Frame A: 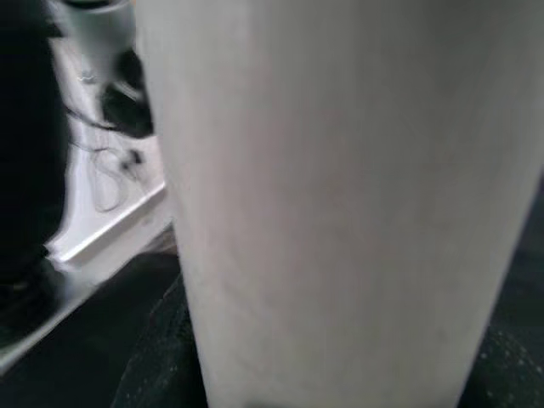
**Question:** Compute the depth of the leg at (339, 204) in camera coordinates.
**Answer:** 5 centimeters.

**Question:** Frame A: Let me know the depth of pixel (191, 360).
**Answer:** 6 centimeters.

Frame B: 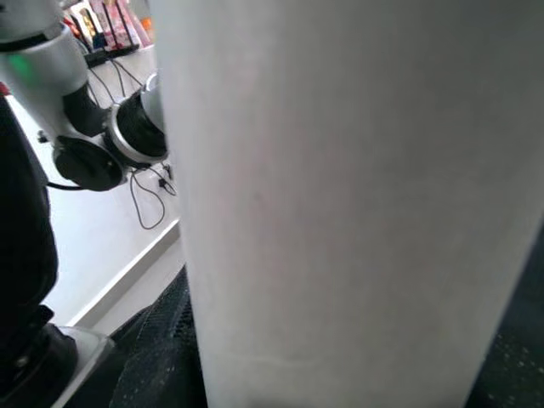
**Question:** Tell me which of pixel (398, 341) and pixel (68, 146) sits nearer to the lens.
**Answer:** Pixel (398, 341).

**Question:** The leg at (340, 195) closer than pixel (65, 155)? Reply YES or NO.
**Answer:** YES.

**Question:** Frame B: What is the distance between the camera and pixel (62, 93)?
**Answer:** 30 centimeters.

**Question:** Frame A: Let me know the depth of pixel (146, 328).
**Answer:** 7 centimeters.

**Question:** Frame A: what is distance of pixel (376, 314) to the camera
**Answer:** 5 centimeters.

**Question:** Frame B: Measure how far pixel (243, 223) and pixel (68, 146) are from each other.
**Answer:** 34 centimeters.

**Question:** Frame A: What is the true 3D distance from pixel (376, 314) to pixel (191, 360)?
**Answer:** 3 centimeters.

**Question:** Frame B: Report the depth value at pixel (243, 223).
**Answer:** 5 centimeters.

